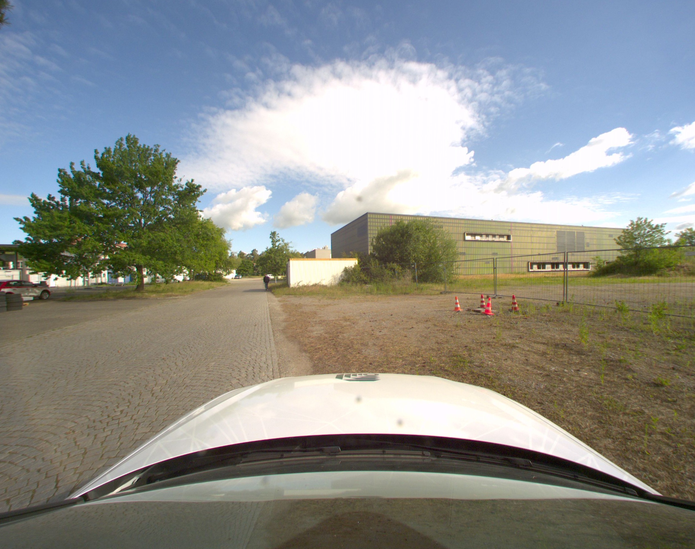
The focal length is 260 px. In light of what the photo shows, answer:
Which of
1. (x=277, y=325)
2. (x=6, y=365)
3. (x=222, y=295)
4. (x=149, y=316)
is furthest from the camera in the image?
(x=222, y=295)

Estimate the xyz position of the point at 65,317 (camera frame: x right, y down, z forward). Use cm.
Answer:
(-1094, 164, 1054)

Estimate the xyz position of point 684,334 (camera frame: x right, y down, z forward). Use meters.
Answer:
(6.90, 1.20, 5.26)

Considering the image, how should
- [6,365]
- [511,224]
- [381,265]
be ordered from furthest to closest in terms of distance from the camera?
[511,224], [381,265], [6,365]

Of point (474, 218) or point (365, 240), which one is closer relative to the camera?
point (365, 240)

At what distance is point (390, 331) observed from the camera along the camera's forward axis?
22.1 feet

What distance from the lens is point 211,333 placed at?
6937mm

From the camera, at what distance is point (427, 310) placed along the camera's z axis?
9.64m

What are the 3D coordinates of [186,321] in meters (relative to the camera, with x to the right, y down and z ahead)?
(-5.41, 1.56, 9.05)

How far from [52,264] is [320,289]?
1686 centimetres

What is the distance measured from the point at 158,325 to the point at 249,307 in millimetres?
4328

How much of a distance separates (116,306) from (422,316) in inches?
631

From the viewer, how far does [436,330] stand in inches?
259

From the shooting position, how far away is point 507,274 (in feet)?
131

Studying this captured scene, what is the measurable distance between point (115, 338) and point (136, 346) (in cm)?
154

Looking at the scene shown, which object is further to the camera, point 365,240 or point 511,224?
point 511,224

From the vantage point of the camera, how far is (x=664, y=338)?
5.08m

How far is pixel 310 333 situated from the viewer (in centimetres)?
687

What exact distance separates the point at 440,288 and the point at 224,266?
4005 centimetres

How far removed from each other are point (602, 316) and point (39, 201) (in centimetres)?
3006

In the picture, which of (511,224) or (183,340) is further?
(511,224)

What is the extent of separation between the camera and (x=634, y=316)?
23.4 feet

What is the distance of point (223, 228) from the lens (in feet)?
130
